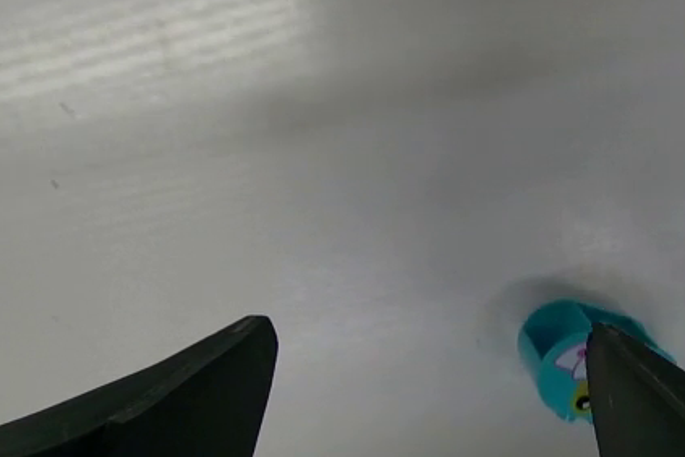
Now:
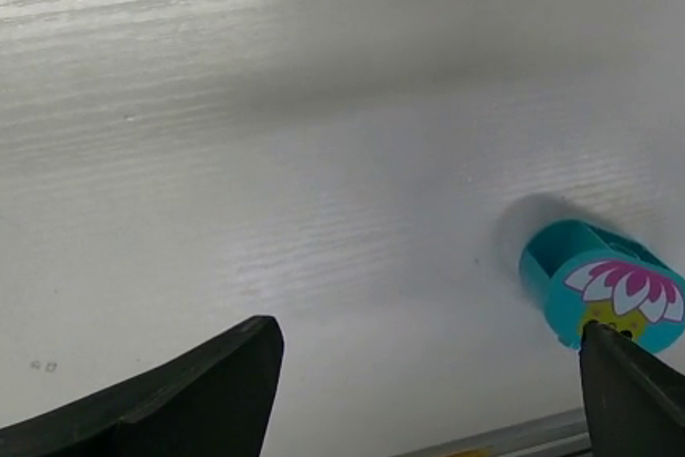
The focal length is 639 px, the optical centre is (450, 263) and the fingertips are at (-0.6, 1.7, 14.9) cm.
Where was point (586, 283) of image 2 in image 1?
[575, 363]
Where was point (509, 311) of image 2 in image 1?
[507, 387]
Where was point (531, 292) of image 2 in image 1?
[528, 369]
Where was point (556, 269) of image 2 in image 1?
[547, 351]
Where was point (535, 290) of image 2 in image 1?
[530, 368]
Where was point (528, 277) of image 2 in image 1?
[525, 355]
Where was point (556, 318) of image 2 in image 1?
[550, 396]
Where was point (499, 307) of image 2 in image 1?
[501, 380]
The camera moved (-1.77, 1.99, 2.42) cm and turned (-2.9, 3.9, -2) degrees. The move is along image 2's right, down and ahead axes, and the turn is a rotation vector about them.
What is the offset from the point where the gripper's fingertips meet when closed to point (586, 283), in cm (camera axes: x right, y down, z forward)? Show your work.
Match in image 1: (575, 363)
Lens distortion: small
Corrected for the turn = (575, 363) rotated by (2.9, -3.9, 2) degrees = (527, 333)
Parallax in x = 527 - 586 = -59 px
Pixels from centre = 527 - 450 = 77 px
Depth = (focal length · move right - pixels from centre · move ahead) / parallax = (639 · (-1.77) - 77 · 2.42) / (-59) = (-1131.03 - 186.34) / (-59) = -1317.37 / (-59) = 22.3 cm
Right of the camera = (x - centre x) · depth / focal length = (586 - 450) · 22.3 / 639 = 4.7 cm
Down from the camera = (y - centre y) · depth / focal length = (283 - 263) · 22.3 / 639 = 0.7 cm
From the fingertips = (right, down, depth) - fingertips = (4.7, 0.7, 22.3) - (-0.6, 1.7, 14.9) = (5.3, -1.0, 7.4) cm
Would the fingertips close on that exact spot? no
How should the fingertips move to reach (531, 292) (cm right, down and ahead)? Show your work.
Match in image 1: (528, 369)
Lens distortion: small
Corrected for the turn = (528, 369) rotated by (2.9, -3.9, 2) degrees = (481, 337)
Parallax in x = 481 - 531 = -50 px
Pixels from centre = 481 - 450 = 31 px
Depth = (focal length · move right - pixels from centre · move ahead) / parallax = (639 · (-1.77) - 31 · 2.42) / (-50) = (-1131.03 - 75.02) / (-50) = -1206.05 / (-50) = 24.1 cm
Right of the camera = (x - centre x) · depth / focal length = (531 - 450) · 24.1 / 639 = 3.1 cm
Down from the camera = (y - centre y) · depth / focal length = (292 - 263) · 24.1 / 639 = 1.1 cm
From the fingertips = (right, down, depth) - fingertips = (3.1, 1.1, 24.1) - (-0.6, 1.7, 14.9) = (3.7, -0.6, 9.2) cm
Would the fingertips close on that exact spot? no
